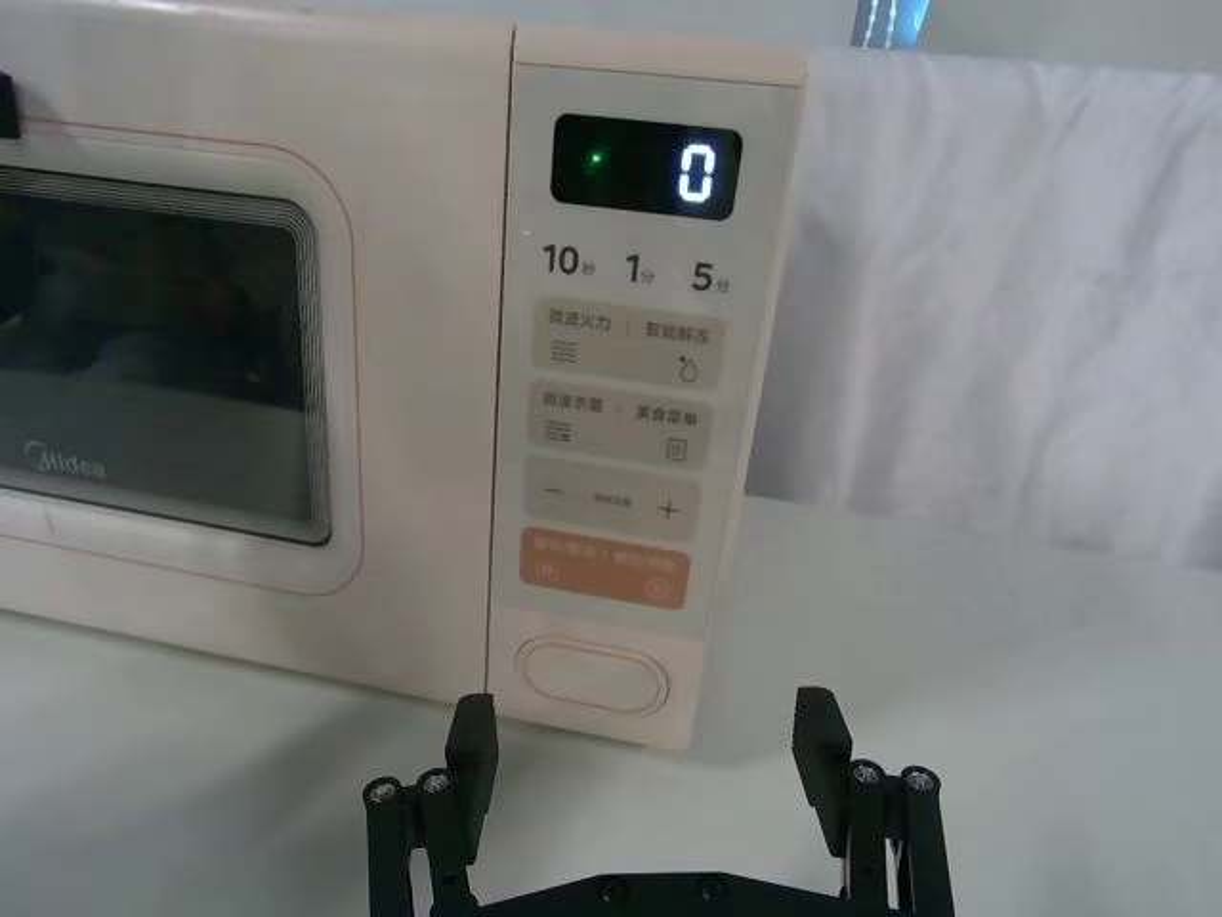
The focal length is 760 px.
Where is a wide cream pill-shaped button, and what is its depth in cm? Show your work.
Location: (590, 675)
Endpoints: (517, 659), (666, 691)
Apparent size = √((666 - 517)² + (691 - 659)²) = 152 px
Actual size ≈ 5.7 cm
Distance from the camera = focal length · actual size / apparent size = 760 · 5.7 / 152 = 28.5 cm
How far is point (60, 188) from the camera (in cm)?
24.6
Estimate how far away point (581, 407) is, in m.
0.242
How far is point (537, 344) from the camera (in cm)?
23.7
